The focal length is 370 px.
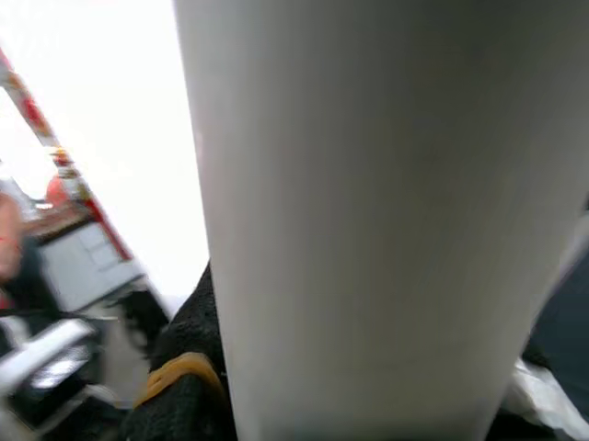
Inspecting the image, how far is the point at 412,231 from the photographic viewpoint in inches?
1.69

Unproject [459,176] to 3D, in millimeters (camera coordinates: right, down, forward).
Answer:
(18, -4, 41)

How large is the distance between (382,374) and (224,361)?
0.088ft

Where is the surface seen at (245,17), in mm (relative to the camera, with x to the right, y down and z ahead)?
(-5, -21, 40)

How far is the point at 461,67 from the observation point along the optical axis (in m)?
0.037

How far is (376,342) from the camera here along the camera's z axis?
5.0 centimetres

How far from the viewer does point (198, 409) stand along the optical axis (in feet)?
0.200

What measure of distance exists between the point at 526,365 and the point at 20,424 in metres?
0.211

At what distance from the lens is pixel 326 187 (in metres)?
0.042

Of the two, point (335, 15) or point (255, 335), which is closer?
point (335, 15)

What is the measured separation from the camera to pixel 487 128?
0.128 feet

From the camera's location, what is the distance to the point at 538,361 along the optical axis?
6.5 cm

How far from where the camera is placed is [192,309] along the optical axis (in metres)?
0.072

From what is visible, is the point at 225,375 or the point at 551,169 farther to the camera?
the point at 225,375

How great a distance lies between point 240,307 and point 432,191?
0.033 metres

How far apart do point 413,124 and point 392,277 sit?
18mm

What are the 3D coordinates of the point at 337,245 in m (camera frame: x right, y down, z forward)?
(0.005, 0.004, 0.045)

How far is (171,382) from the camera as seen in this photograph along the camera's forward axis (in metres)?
0.062

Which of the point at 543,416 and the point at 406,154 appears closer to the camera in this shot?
the point at 406,154

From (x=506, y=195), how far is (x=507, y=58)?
0.048ft

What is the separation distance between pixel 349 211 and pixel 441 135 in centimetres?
1.3
